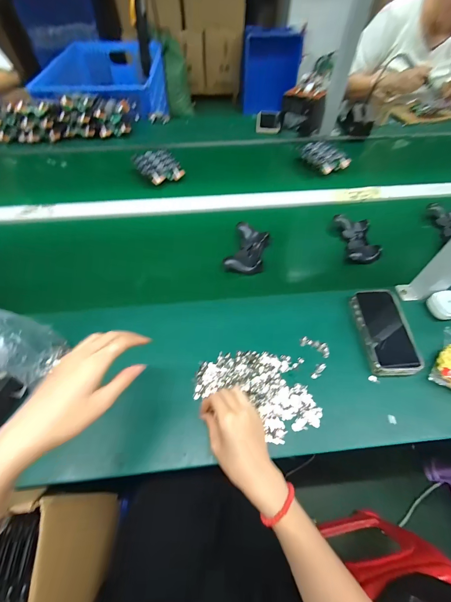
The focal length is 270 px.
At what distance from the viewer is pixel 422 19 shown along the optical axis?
1.032m

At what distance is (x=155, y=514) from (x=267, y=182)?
96.9 cm

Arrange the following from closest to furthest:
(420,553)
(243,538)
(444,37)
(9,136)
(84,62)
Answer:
(243,538) < (420,553) < (9,136) < (444,37) < (84,62)

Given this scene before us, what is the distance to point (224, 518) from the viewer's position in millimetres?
440

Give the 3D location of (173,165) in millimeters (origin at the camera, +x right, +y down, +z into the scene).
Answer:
(-159, -411, 824)

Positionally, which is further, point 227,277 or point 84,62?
point 84,62

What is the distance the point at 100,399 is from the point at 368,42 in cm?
162.7

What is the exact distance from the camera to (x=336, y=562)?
0.336 metres

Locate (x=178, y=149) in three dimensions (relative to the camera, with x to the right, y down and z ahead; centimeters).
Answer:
(-15.0, -48.4, 86.6)

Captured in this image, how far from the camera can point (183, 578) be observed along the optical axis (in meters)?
0.386

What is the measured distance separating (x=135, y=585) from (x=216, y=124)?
1.263m

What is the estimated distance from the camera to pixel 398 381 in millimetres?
456

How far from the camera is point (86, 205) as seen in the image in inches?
30.37

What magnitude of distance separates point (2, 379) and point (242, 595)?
1.491 ft

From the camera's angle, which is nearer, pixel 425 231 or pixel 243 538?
pixel 243 538

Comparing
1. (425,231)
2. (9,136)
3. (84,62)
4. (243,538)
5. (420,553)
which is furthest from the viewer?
(84,62)

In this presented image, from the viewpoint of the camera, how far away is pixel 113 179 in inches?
44.92

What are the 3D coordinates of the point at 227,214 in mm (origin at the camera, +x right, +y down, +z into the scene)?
(6, -289, 905)

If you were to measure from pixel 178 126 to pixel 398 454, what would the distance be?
1.554 meters

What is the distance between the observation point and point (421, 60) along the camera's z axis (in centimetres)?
113.5

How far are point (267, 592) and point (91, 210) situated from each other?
0.880m

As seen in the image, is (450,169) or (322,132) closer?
(322,132)

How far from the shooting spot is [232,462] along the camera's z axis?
346 millimetres
